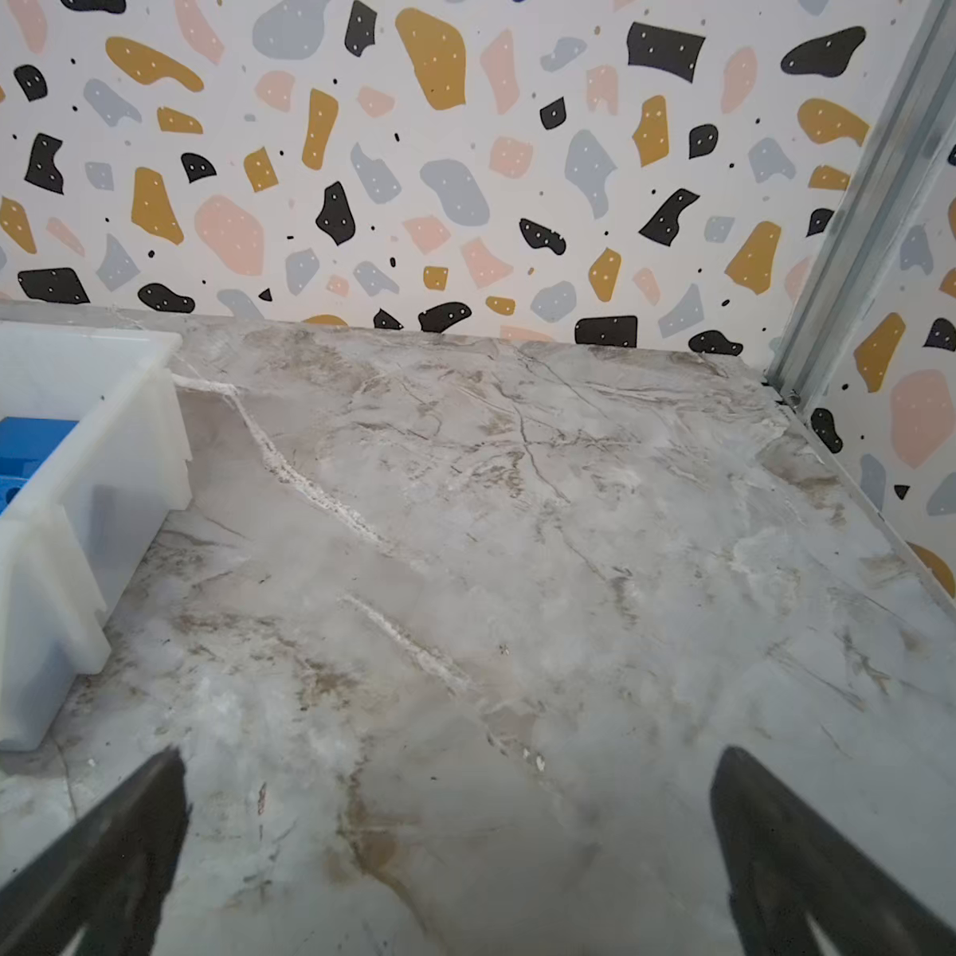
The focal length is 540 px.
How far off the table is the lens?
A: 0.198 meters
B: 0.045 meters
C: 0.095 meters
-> A
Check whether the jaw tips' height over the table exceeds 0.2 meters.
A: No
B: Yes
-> A
